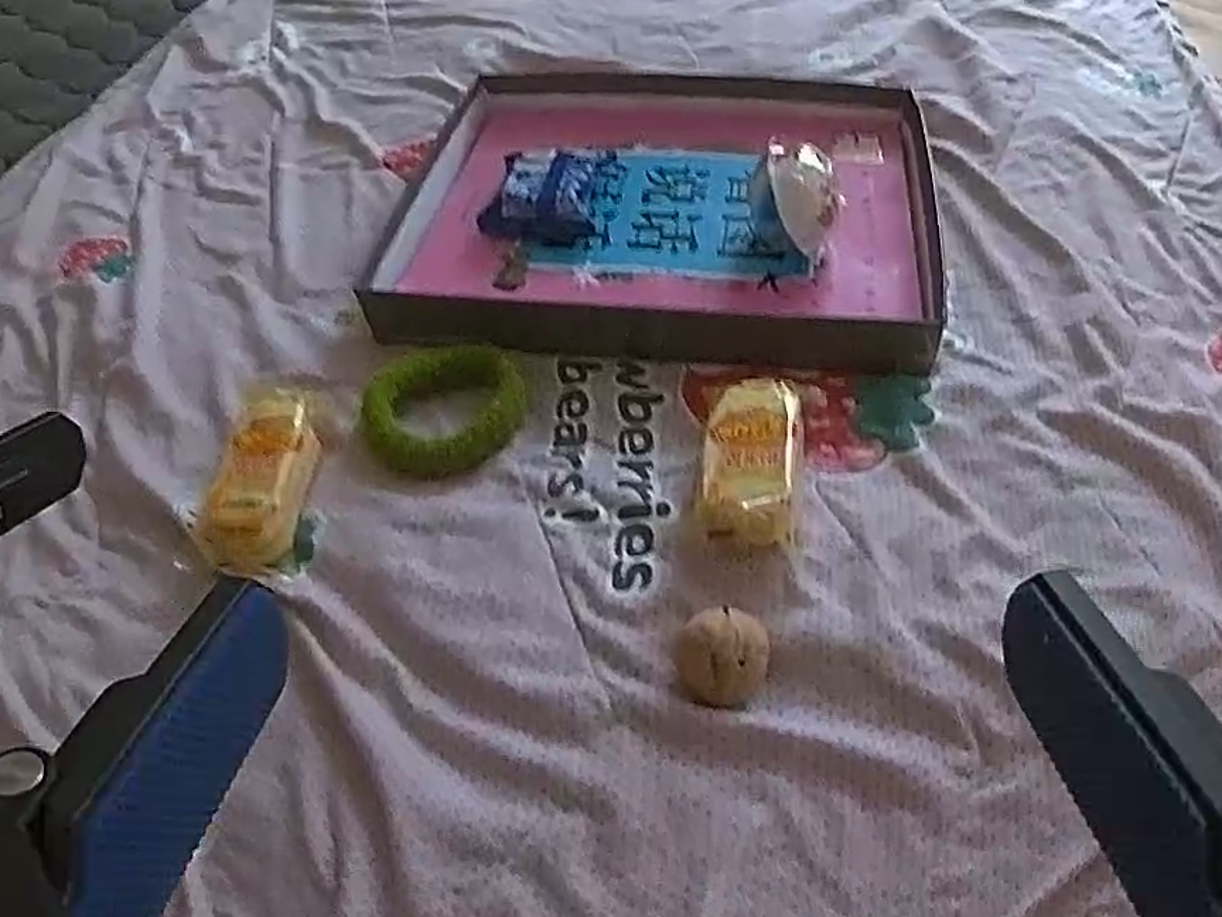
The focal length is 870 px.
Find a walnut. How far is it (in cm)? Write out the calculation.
Position in the image: (724, 655)
Edges: (673, 654), (769, 663)
Size in the image = √((769 - 673)² + (663 - 654)²) = 96 px
Real size ≈ 3.4 cm
Depth = focal length × real size / size in the image = 870 × 3.4 / 96 = 30.8 cm
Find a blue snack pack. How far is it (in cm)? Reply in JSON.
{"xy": [550, 188], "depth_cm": 50.0}
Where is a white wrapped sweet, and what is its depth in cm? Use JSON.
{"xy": [802, 188], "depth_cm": 45.2}
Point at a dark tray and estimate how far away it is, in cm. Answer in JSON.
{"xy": [647, 330], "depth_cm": 42.7}
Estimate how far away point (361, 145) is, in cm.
59.2
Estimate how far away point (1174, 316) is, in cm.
42.7
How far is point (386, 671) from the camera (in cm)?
30.8
